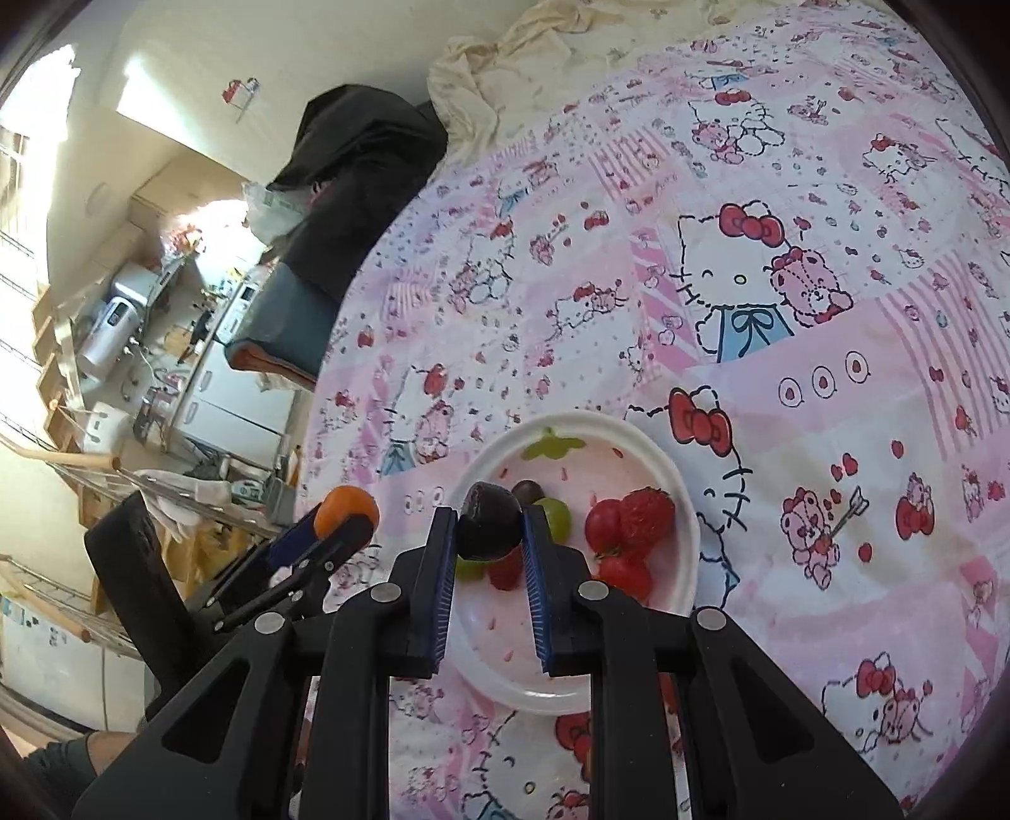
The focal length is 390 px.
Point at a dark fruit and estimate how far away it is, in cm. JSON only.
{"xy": [489, 528], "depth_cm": 12.0}
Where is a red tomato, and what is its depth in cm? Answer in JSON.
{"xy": [605, 516], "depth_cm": 21.1}
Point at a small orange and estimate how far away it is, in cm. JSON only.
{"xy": [345, 499], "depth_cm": 21.5}
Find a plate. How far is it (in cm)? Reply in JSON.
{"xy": [584, 456], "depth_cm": 25.7}
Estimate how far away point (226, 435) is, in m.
2.127
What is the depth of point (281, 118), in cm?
101.9
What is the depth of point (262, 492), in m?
2.152
